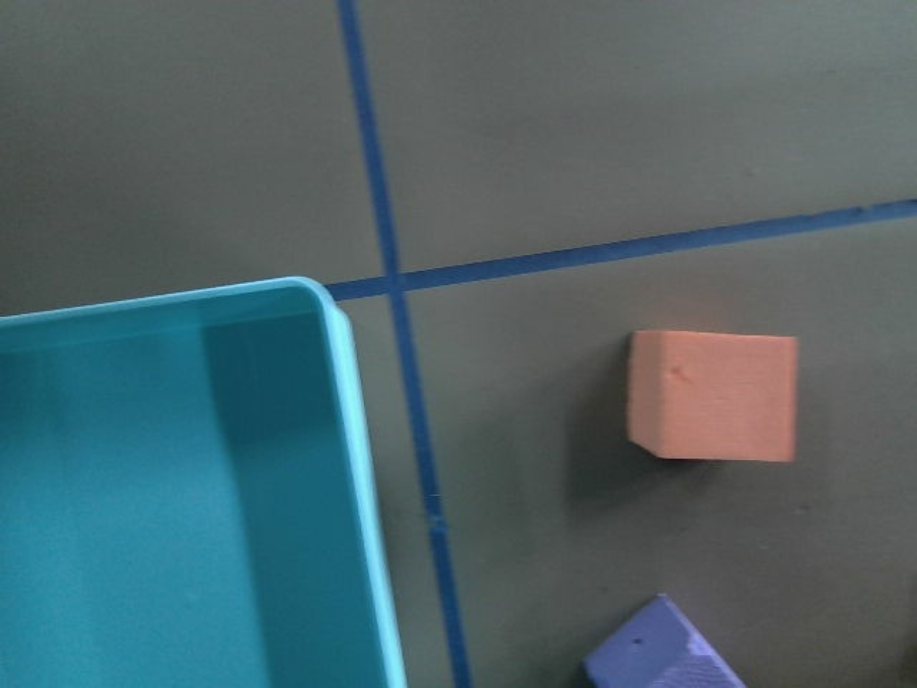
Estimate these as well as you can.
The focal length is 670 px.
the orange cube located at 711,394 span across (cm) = 7.9
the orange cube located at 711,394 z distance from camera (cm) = 31.0
